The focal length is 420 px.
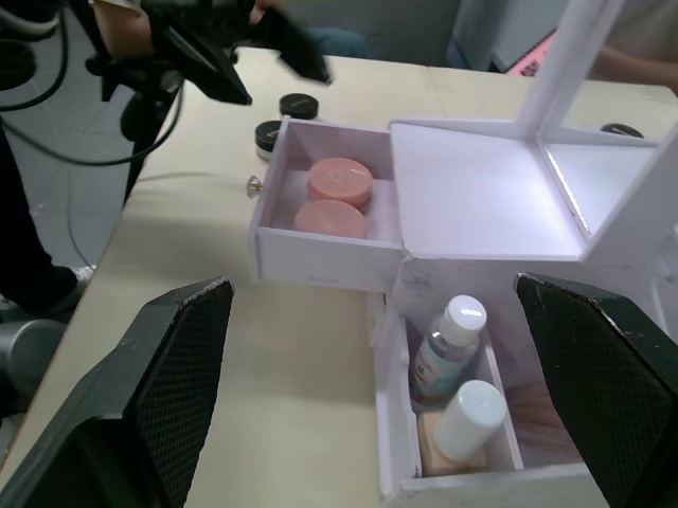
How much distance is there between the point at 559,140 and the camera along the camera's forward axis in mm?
326

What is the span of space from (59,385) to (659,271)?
1.251 feet

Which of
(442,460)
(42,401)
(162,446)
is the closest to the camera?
(162,446)

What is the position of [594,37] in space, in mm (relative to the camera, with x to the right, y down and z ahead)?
(185, -156, 300)

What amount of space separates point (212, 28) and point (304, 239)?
0.15 meters

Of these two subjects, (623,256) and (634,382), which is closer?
(634,382)

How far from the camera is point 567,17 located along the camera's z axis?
297mm

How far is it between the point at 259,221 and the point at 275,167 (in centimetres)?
6.0

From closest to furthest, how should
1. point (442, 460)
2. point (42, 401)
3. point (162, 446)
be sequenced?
point (162, 446)
point (442, 460)
point (42, 401)

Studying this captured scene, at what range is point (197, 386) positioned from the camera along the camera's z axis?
76 millimetres

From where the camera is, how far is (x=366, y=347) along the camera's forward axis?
32.2cm

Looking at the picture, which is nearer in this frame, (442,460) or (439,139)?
(442,460)

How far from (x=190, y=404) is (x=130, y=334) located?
16 millimetres

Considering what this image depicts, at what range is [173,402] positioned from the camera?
0.217 feet

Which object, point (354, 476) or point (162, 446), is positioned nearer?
point (162, 446)

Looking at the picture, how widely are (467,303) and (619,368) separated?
0.16 m

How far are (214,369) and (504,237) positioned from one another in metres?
0.20

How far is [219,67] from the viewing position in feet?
0.84

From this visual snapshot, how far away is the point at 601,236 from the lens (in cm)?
23.0

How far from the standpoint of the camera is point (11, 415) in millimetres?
395

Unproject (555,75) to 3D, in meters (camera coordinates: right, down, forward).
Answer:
(0.168, -0.138, 0.324)

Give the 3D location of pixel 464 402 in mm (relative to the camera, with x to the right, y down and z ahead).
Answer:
(56, 69, 189)

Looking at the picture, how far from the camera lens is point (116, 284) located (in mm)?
343
